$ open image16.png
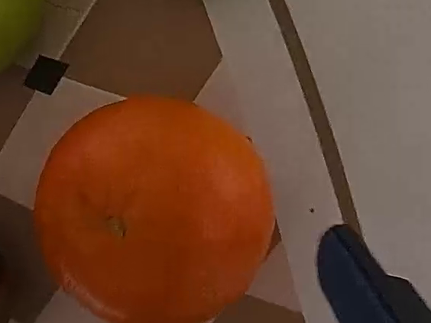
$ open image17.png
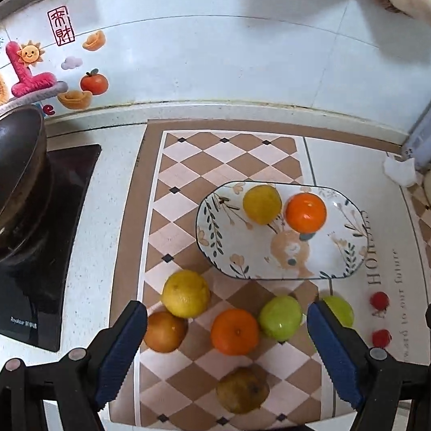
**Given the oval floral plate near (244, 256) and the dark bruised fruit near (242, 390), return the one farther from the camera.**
oval floral plate

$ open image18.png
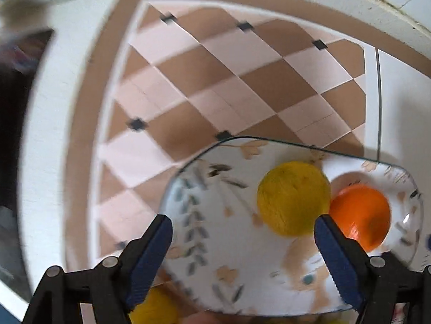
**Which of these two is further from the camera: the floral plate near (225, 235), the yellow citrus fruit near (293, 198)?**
floral plate

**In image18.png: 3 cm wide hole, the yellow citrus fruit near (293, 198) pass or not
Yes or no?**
No.

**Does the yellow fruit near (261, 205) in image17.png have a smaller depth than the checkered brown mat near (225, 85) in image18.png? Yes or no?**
No.

